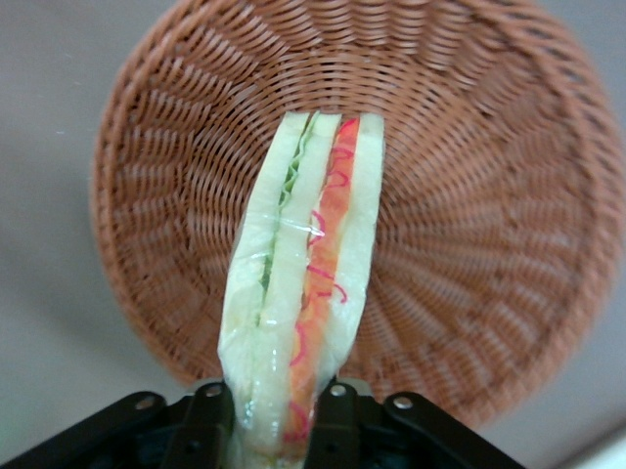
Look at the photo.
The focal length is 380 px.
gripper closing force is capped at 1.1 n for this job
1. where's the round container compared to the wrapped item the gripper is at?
underneath it
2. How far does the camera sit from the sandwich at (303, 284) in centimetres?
14.0 centimeters from the camera.
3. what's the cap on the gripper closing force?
1.1 n
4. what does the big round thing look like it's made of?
woven wicker
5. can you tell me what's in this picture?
a black gripper is at a plastic-wrapped sandwich with green and orange-red filling, over a round brown wicker basket on a pale grey surface.
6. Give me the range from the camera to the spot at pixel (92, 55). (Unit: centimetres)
25.0 centimeters.
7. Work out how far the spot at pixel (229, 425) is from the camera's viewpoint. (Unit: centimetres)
The camera is 10.9 centimeters from the spot at pixel (229, 425).
